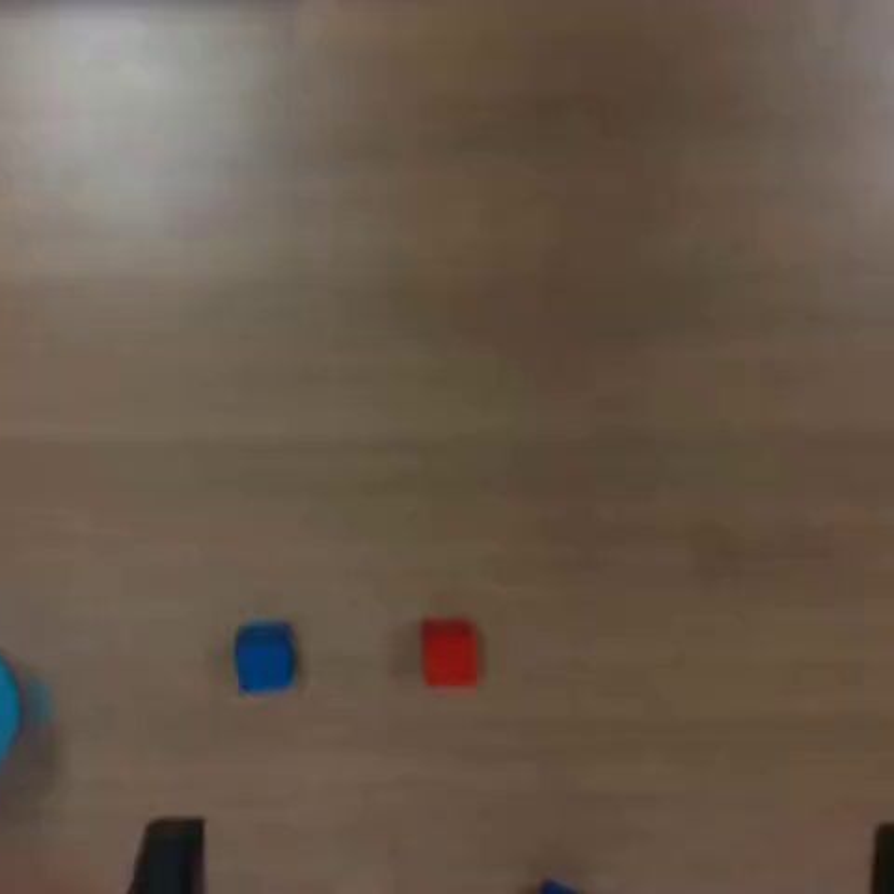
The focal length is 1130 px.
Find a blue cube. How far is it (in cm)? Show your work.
Pixel: (263, 641)
Edge pixels: (262, 620), (267, 689)
Apparent size = √((267 - 262)² + (689 - 620)²) = 69 px
Physical size ≈ 3.5 cm
Distance = focal length · physical size / apparent size = 1130 · 3.5 / 69 = 57.3 cm
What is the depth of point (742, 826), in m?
0.580
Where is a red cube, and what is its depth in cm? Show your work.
Pixel: (449, 637)
Edge pixels: (449, 619), (449, 686)
Apparent size = 686 - 619 = 67 px
Physical size ≈ 3.3 cm
Distance = focal length · physical size / apparent size = 1130 · 3.3 / 67 = 55.7 cm
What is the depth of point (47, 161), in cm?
52.8
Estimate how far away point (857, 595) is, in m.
0.549
